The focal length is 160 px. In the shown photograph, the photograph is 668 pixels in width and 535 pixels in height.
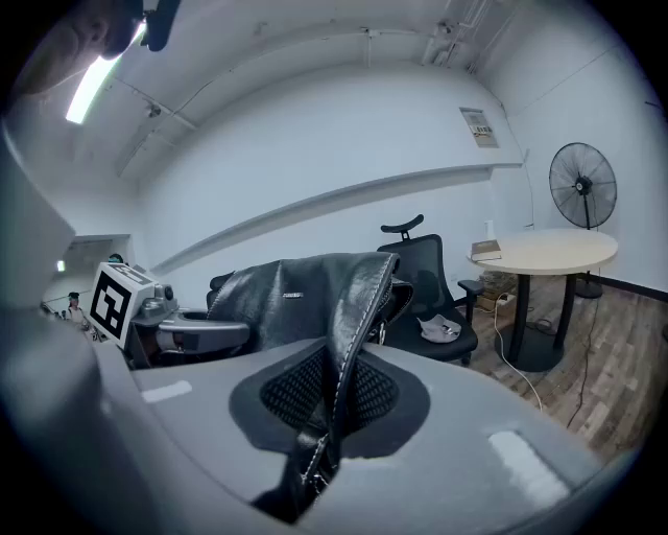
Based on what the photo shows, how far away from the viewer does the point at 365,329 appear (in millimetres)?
86

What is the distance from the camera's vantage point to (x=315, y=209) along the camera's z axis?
4.677 feet

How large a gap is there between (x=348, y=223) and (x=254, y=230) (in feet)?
3.13

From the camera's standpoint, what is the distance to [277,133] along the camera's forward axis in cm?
120.4

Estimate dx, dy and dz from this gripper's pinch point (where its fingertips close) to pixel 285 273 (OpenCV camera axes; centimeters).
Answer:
(-4.2, -4.5, 4.3)

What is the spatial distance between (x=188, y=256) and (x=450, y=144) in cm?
323.0

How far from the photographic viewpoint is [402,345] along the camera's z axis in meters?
0.71

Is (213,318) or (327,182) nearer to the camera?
(213,318)

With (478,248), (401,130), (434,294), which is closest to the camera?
(478,248)

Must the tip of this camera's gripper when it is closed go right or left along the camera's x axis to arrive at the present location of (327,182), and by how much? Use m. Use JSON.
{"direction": "left", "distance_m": 0.062}

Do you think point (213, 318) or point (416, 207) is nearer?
point (213, 318)

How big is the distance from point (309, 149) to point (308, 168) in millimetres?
189

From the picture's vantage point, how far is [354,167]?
3.978 ft

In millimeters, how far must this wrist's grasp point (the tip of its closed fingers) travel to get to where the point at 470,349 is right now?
789

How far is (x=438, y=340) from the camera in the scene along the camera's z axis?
23.37 inches

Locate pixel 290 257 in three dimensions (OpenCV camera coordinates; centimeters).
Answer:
(-43.5, -7.1, 150.1)

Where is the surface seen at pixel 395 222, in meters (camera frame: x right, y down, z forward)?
(0.556, -0.398, 1.389)

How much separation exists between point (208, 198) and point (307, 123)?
4.148 feet

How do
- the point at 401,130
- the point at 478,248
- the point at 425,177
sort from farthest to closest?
1. the point at 425,177
2. the point at 401,130
3. the point at 478,248

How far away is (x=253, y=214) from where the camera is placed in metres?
1.33

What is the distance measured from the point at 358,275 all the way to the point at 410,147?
1.62 metres

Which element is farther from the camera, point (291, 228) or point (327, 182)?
point (291, 228)

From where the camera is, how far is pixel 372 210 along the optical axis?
1391mm

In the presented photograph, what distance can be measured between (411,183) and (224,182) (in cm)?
185.5

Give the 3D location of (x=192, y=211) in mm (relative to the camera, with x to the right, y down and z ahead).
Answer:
(-1621, -605, 1379)

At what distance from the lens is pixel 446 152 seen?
1112 mm

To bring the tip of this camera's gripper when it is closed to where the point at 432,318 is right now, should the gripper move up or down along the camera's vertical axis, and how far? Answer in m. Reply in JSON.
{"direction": "down", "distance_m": 0.281}
